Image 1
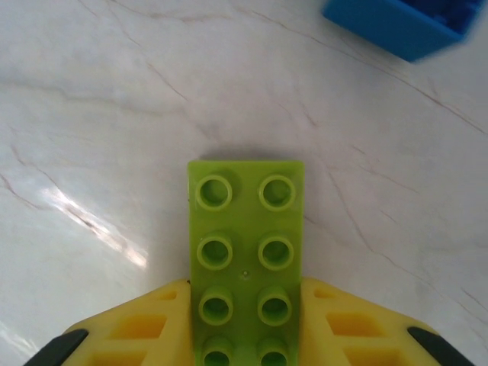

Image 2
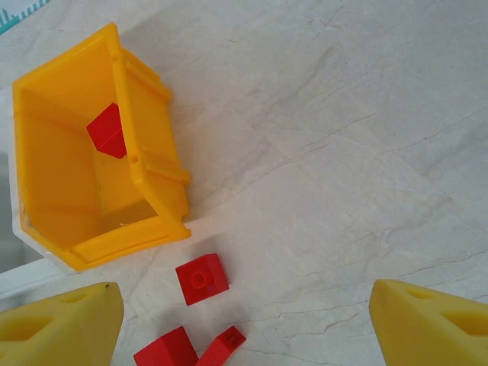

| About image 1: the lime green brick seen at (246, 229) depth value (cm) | 8.1 |
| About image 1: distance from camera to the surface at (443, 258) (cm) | 9.9 |
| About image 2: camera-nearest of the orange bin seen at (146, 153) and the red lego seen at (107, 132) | orange bin |
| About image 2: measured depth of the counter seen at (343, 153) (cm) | 23.6 |
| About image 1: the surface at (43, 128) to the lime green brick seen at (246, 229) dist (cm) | 6.7 |
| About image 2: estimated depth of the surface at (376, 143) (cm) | 22.8 |
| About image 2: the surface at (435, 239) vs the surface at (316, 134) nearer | surface at (435, 239) |
